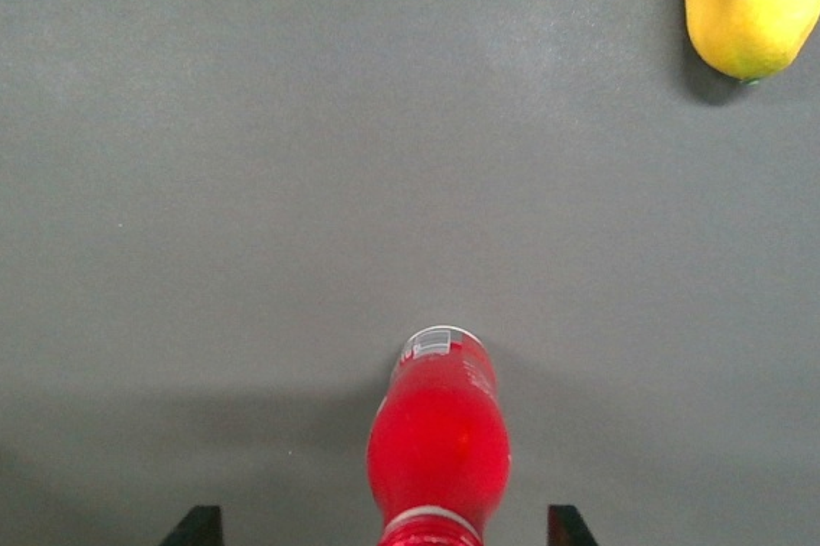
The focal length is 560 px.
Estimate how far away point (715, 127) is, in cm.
27.2
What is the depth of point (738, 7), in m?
0.231
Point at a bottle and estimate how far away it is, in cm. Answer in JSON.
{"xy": [438, 455], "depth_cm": 16.0}
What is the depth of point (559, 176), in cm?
28.0
